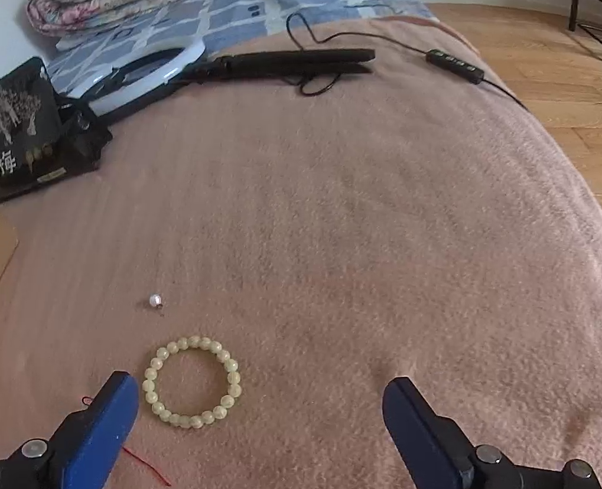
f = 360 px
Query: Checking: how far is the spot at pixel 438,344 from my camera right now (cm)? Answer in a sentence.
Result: The spot at pixel 438,344 is at a depth of 19 cm.
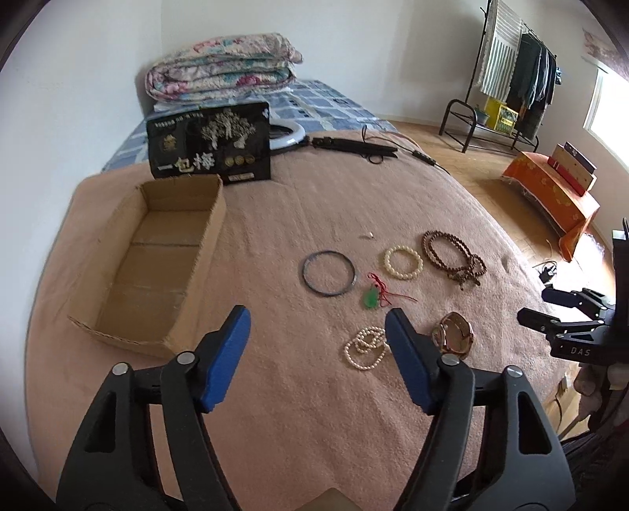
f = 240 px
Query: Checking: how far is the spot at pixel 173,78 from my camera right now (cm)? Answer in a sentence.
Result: The spot at pixel 173,78 is at a depth of 75 cm.
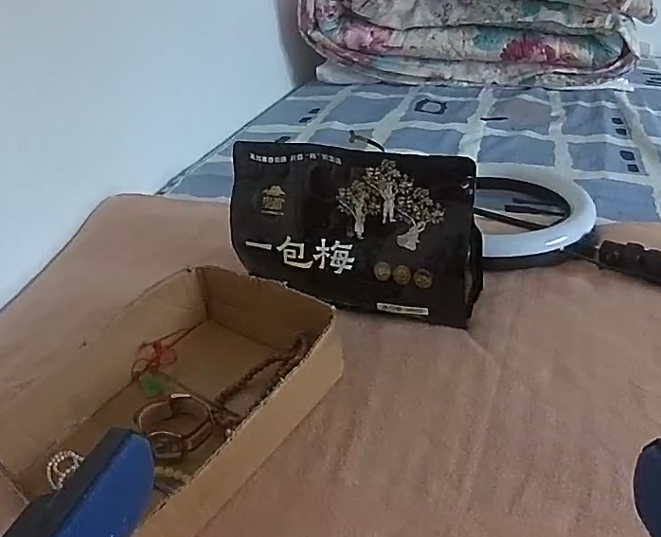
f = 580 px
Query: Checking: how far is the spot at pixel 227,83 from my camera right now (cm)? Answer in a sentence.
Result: The spot at pixel 227,83 is at a depth of 106 cm.
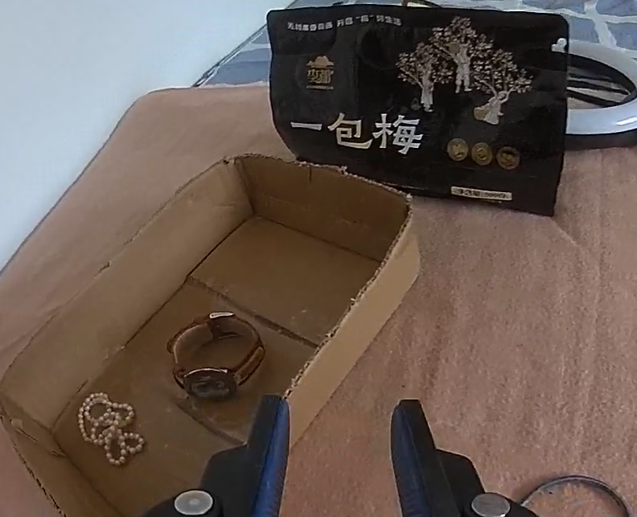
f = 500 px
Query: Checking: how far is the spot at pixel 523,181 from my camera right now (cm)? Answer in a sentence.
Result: The spot at pixel 523,181 is at a depth of 33 cm.
